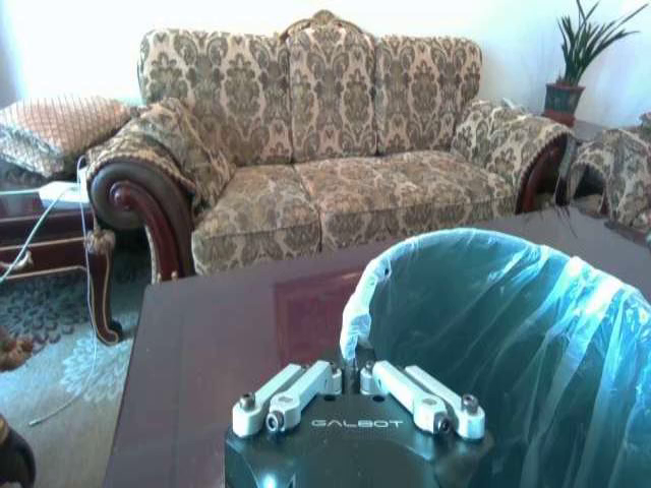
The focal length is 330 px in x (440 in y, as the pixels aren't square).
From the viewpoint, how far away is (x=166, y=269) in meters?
1.32

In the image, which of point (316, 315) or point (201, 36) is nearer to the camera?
point (316, 315)

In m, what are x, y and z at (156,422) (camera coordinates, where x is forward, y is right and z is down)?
(0.586, -0.312, 0.236)

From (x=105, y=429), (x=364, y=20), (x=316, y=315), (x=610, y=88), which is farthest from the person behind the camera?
(x=610, y=88)

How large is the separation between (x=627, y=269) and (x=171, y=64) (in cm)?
191.9

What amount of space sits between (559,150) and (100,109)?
231.4 cm

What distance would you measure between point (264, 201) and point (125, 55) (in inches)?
43.56

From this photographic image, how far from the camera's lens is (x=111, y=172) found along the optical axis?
1162 mm

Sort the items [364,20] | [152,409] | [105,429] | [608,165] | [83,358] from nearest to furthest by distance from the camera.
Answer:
[152,409]
[105,429]
[83,358]
[608,165]
[364,20]

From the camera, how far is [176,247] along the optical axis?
1308 millimetres

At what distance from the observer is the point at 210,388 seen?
643mm

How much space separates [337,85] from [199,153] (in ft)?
2.83

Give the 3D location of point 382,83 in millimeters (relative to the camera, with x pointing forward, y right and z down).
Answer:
(1960, 312, -724)

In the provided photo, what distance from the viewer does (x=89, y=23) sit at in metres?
1.69

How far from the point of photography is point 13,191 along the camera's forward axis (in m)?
1.32

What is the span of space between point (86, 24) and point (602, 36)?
11.343ft

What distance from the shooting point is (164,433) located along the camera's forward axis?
56.8 centimetres

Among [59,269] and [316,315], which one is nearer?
[316,315]

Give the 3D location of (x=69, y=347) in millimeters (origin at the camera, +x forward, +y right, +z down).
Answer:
(1447, -1154, 335)

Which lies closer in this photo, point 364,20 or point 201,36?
point 201,36

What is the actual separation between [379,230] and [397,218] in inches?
3.65

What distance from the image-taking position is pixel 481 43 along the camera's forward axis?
2.41 meters

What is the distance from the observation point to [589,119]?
115.37 inches
